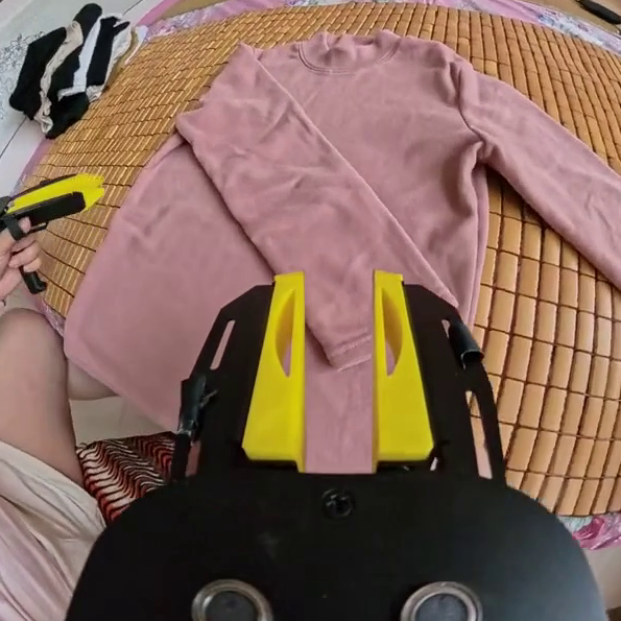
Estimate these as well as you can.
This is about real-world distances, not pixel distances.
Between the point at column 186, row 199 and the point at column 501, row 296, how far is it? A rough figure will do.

Best guess: 40 cm.

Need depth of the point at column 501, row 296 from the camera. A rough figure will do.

Around 25 cm.

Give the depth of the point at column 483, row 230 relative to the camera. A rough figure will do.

Depth: 26 cm.

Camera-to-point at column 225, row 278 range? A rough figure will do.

Around 32 cm.

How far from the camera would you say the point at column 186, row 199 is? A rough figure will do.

Depth: 37 cm.

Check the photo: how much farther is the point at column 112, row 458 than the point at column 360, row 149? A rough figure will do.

7 cm more distance.

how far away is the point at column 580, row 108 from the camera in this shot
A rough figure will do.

Approximately 25 cm.

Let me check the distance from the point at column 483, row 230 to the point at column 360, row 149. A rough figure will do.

The distance is about 18 cm.

